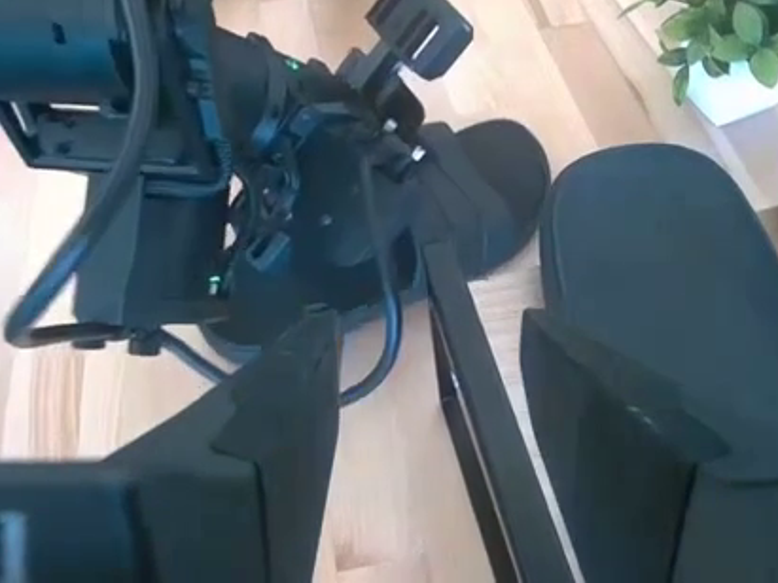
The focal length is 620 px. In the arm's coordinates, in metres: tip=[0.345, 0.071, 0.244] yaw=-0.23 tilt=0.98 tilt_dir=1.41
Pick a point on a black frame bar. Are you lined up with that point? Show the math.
Black frame bar: at (468, 373)
Spot straight below the gripper: (450, 563)
Error right in the picture ≈ 0.009 m
Error up in the picture ≈ 0.028 m
Picture right, in the arm's axes = (cos(yaw), sin(yaw)) = (cos(-0.23), sin(-0.23)) = (0.974, -0.228)
Picture up, in the arm's axes = (-sin(yaw), cos(yaw)) = (0.228, 0.974)
Move = error right · picture right + error up · picture up = 0.009 · (0.974, -0.228) + 0.028 · (0.228, 0.974) = (0.015, 0.025) m
Target = tip + move = (0.345, 0.071) + (0.015, 0.025) = (0.360, 0.096) m
Length of the move = √(0.015² + 0.025²) = 0.029 m
Lined up (within 0.02 m)? 0.029 ≥ 0.02, so no
